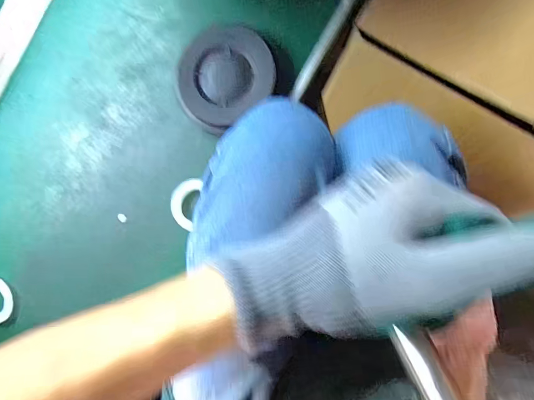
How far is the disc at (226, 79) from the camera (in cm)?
40.0
